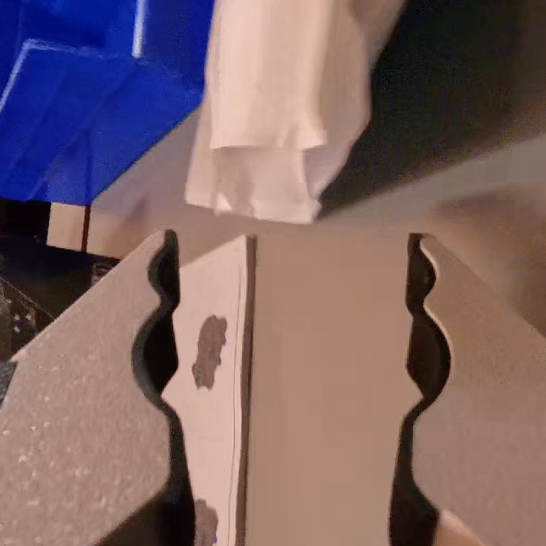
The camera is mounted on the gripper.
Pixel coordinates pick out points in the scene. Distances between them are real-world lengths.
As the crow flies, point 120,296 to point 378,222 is 11.9 centimeters.
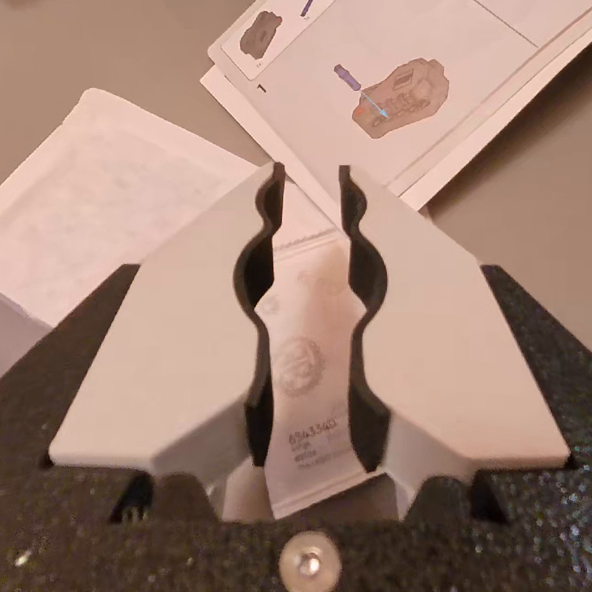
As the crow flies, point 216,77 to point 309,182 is 7.6 centimeters.
